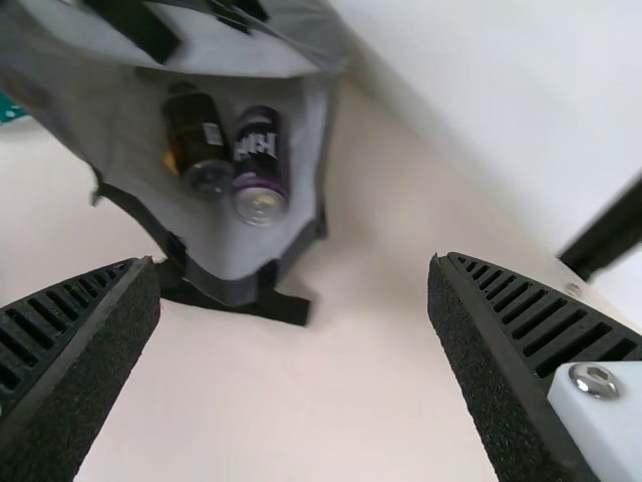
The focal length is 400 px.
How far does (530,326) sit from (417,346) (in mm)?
311

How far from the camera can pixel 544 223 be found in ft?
1.372

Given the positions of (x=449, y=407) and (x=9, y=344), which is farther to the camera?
(x=449, y=407)

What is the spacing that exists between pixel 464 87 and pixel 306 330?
11.83 inches

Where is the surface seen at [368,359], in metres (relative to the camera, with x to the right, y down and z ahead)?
(0.044, 0.112, 0.370)

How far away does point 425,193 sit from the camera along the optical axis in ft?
1.549

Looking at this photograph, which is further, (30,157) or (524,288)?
(30,157)

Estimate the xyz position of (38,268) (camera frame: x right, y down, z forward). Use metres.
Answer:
(-0.304, 0.030, 0.419)

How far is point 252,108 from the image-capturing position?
18.35 inches

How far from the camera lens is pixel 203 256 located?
38.2cm

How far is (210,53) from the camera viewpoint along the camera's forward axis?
28.9 cm

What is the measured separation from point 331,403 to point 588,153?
0.313m

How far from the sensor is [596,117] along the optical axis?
0.318m

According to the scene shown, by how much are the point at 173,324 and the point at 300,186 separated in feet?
0.610

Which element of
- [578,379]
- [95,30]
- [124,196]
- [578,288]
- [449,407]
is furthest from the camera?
[578,288]

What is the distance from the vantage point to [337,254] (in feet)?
1.404

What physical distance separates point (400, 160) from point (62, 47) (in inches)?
14.32

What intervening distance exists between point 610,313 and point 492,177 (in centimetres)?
18.4

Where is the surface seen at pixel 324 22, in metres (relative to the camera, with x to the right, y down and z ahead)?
(0.002, -0.187, 0.337)

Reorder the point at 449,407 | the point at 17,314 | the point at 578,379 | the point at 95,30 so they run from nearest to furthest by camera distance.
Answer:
the point at 578,379 < the point at 17,314 < the point at 95,30 < the point at 449,407

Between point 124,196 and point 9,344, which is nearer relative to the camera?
point 9,344

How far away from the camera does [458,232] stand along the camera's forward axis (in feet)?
1.454

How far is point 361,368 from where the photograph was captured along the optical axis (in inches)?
14.41
